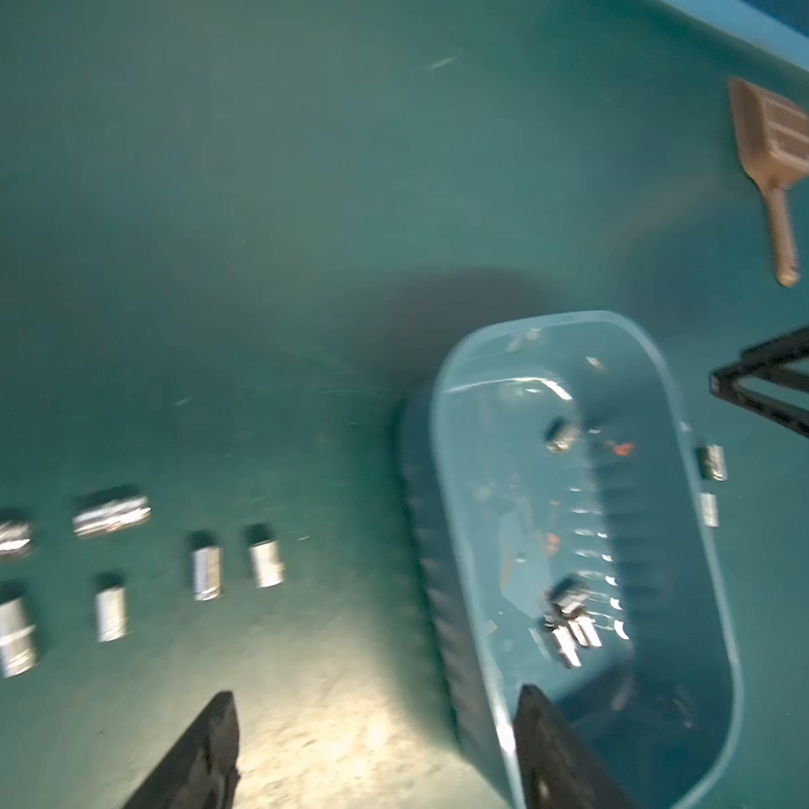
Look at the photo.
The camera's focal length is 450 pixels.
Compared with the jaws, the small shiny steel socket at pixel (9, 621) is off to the left.
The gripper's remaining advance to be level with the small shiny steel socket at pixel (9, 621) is 2 inches.
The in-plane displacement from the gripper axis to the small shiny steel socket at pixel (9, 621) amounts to 6 inches left and 2 inches down.
